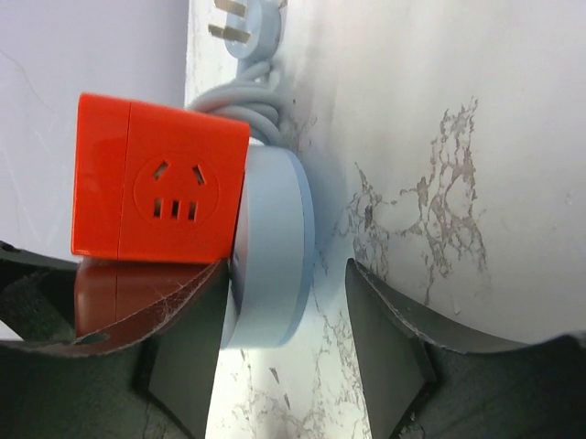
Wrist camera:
object width the orange-red cube socket at pixel (159, 169):
0.06 meters
3D distance between the plug at pixel (251, 34) and the orange-red cube socket at pixel (159, 169):
0.13 meters
estimated depth of the orange-red cube socket at pixel (159, 169):
0.14 meters
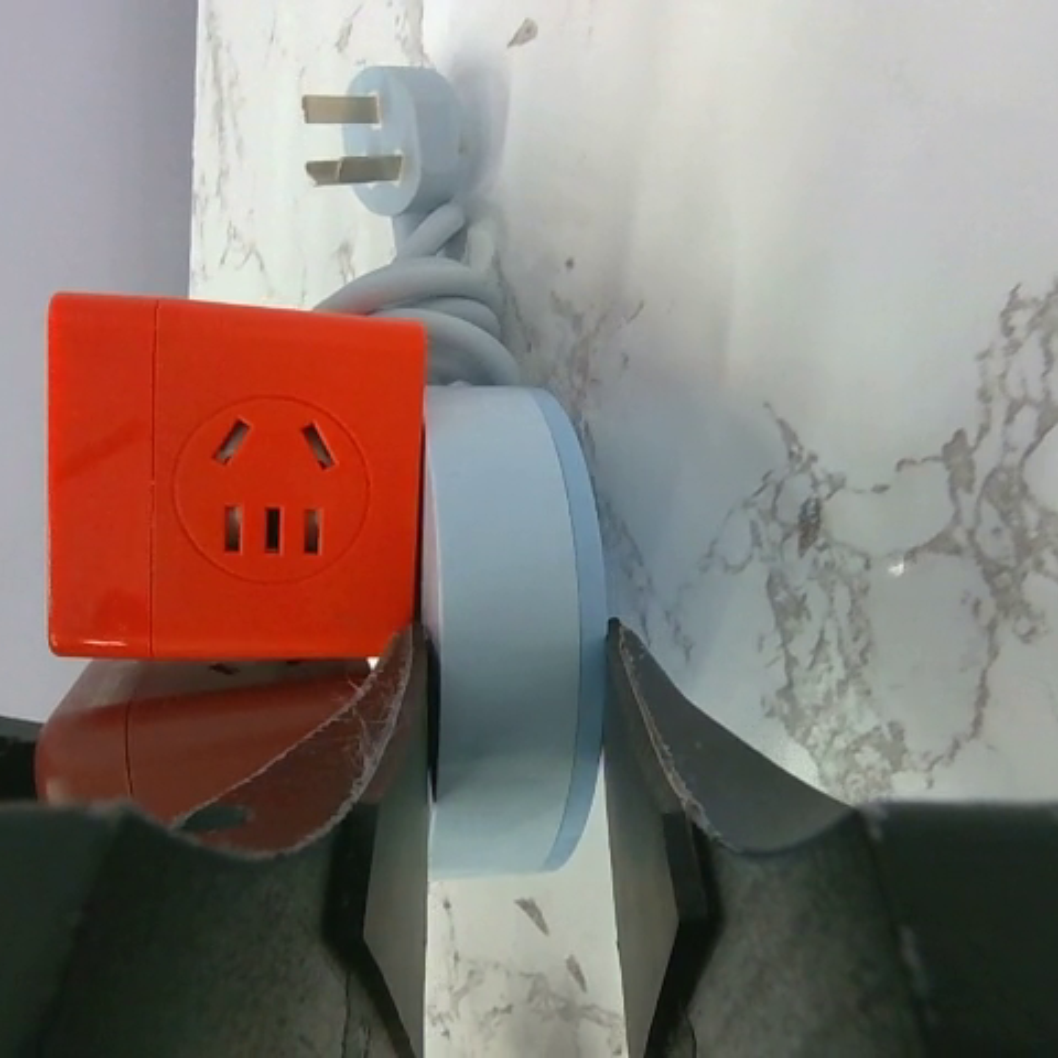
3D distance between the orange-red cube socket at pixel (236, 441) and the plug at pixel (397, 115):
0.13 meters
estimated depth of the plug at pixel (397, 115):
0.23 meters
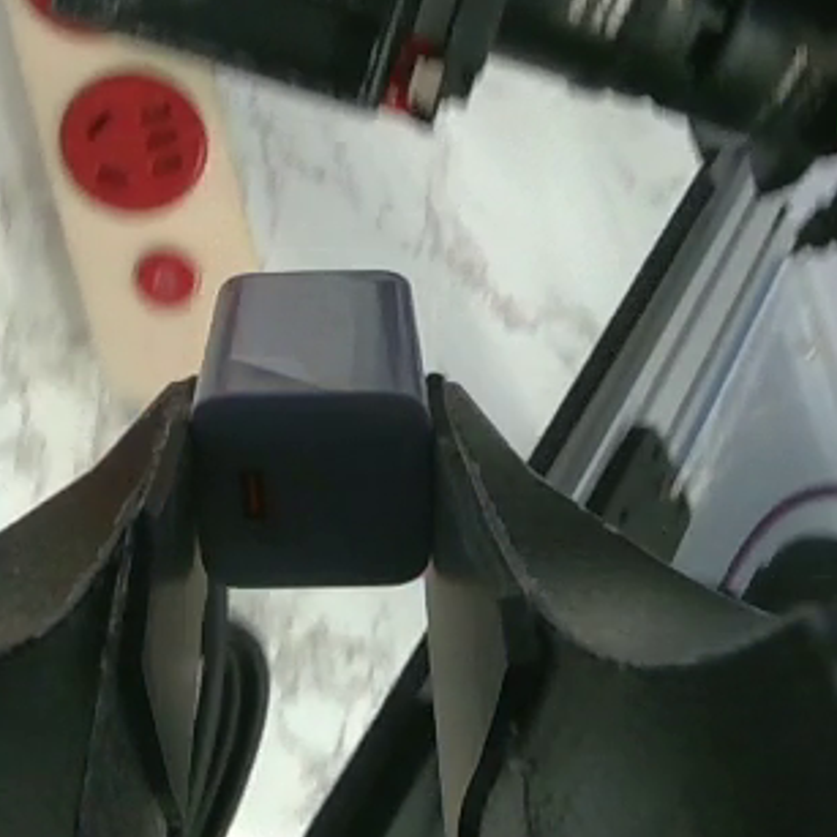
estimated depth of the dark blue-grey plug:
0.12 meters
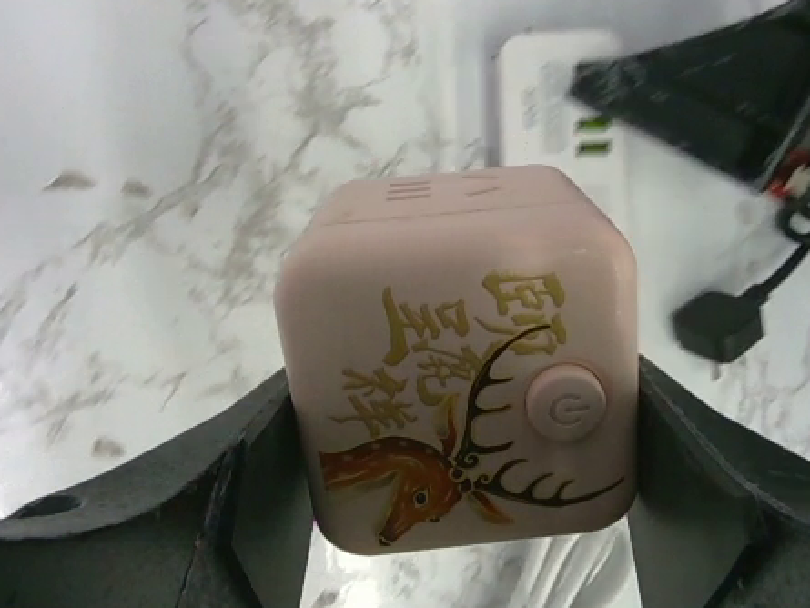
estimated depth of the plug:
0.35 meters
